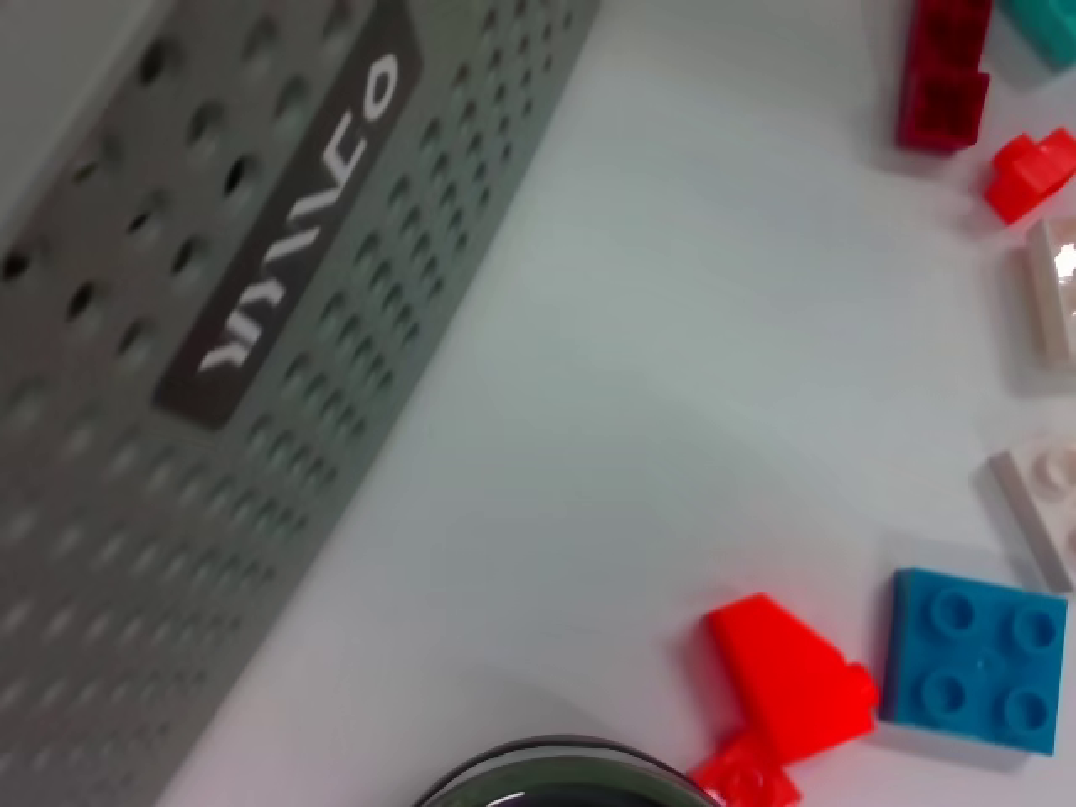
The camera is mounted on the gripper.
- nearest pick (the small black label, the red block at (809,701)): small black label
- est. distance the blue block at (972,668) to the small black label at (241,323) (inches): 6.1
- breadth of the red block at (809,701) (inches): 0.8
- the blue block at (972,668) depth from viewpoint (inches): 7.9
